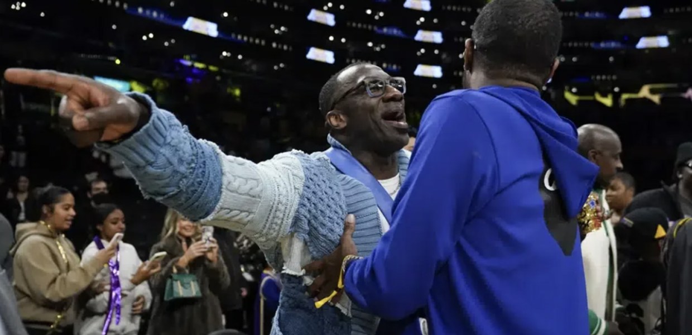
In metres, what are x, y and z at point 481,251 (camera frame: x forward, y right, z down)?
(1.68, 0.29, 0.18)

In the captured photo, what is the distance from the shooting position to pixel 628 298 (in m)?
4.33

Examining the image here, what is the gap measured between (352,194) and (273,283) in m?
3.28

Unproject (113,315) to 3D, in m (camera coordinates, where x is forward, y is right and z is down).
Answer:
(5.23, -1.54, 0.98)

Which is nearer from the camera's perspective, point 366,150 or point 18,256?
point 366,150

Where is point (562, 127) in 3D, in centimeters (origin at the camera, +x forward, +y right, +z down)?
(182, 50, -9)

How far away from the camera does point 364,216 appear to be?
90.0 inches

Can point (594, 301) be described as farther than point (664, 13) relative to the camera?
No

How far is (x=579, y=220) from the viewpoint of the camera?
2.88 metres

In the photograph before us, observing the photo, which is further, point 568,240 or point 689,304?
point 689,304

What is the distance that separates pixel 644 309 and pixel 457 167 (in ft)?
10.2

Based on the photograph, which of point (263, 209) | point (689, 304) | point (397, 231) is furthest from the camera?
point (689, 304)

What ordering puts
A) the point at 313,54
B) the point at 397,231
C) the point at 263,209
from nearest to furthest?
the point at 397,231 → the point at 263,209 → the point at 313,54

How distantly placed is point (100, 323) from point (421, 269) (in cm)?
409

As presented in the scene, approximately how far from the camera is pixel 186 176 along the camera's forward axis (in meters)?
1.74

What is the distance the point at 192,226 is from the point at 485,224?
406 centimetres

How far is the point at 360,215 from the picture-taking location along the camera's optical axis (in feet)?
7.49

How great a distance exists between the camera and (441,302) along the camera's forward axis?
172 centimetres

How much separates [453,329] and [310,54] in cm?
2072

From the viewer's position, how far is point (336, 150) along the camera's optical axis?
2580 millimetres

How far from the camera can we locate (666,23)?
24.2m

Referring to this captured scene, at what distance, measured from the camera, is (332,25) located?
923 inches

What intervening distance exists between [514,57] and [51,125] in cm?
1014
